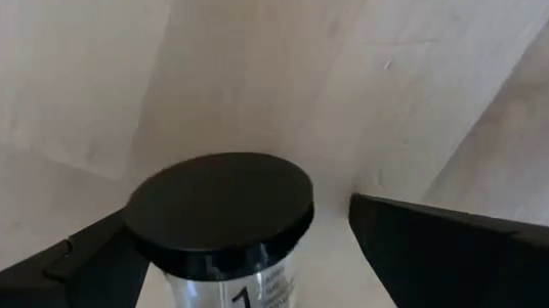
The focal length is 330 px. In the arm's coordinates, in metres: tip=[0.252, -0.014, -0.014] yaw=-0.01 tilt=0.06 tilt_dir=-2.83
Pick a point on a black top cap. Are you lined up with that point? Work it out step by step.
Black top cap: at (220, 211)
Where the gripper would land: (258, 212)
Error right in the picture ≈ -0.010 m
Error up in the picture ≈ 0.015 m
Picture right, in the arm's axes = (cos(yaw), sin(yaw)) = (cos(-0.01), sin(-0.01)) = (1.000, -0.010)
Picture up, in the arm's axes = (-sin(yaw), cos(yaw)) = (0.010, 1.000)
Move = error right × picture right + error up × picture up = -0.010 × (1.000, -0.010) + 0.015 × (0.010, 1.000) = (-0.010, 0.015) m
Target = tip + move = (0.252, -0.014) + (-0.010, 0.015) = (0.242, 0.001) m
Distance to move = √((-0.010)² + 0.015²) = 0.018 m
Lined up (within 0.02 m)? 0.018 < 0.02, so yes
